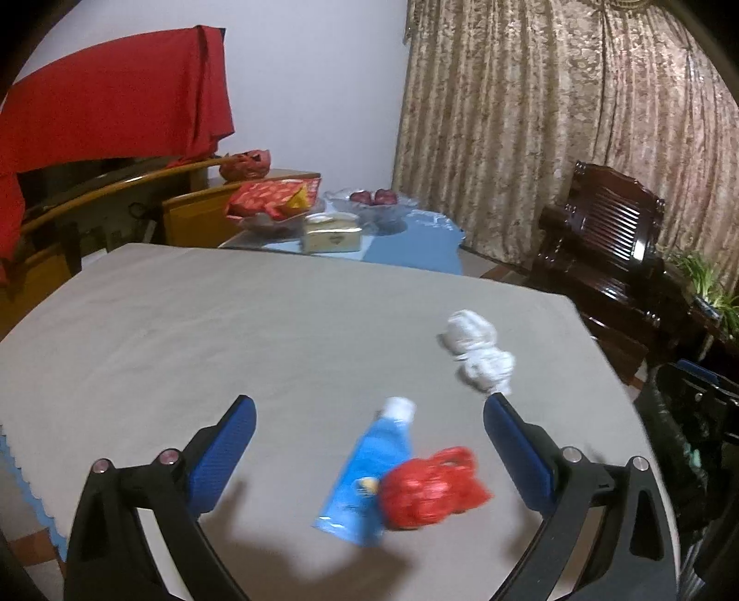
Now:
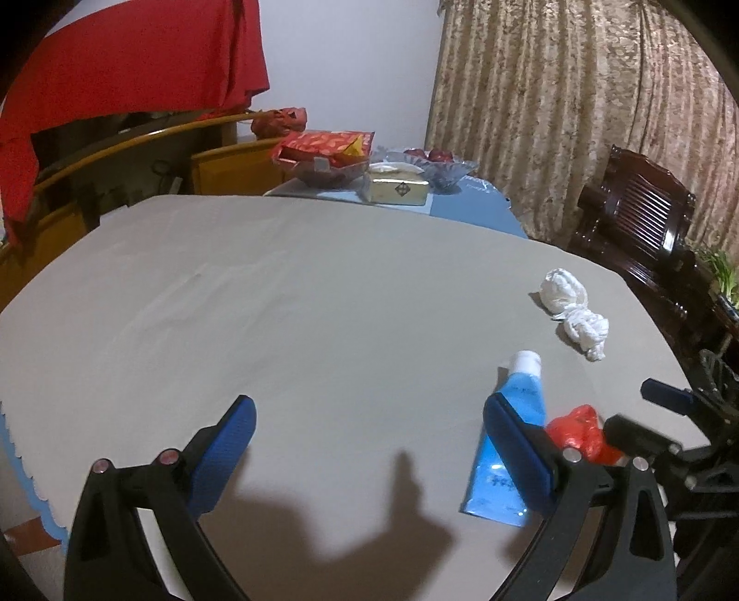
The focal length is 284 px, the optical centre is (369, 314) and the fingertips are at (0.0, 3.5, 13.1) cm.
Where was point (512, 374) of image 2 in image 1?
[379, 418]
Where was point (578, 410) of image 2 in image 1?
[443, 452]
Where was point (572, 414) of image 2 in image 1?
[432, 457]
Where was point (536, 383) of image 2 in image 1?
[401, 427]
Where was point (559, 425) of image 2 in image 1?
[405, 467]
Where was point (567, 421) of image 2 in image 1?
[418, 463]
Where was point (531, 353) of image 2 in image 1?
[401, 400]
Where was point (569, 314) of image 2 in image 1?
[471, 354]
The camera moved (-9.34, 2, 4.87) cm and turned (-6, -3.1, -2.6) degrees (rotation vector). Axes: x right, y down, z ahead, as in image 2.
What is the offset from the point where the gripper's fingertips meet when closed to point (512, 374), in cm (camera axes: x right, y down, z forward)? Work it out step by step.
In image 1: (379, 418)
Lens distortion: too large to triangulate
Depth by eye ≈ 20.0 cm
Right of the camera ≈ 11.3 cm
Down from the camera ≈ 4.7 cm
Offset = (right, down, depth) - fingertips = (11.3, 4.7, 20.0) - (0.0, 3.5, 13.1) = (11.3, 1.2, 6.9) cm
Between the fingers? no
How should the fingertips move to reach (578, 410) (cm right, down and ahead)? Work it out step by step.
In image 1: (443, 452)
Lens distortion: too large to triangulate
Depth by eye ≈ 16.3 cm
Right of the camera ≈ 16.0 cm
Down from the camera ≈ 7.3 cm
Offset = (right, down, depth) - fingertips = (16.0, 7.3, 16.3) - (0.0, 3.5, 13.1) = (16.0, 3.8, 3.2) cm
Between the fingers? no
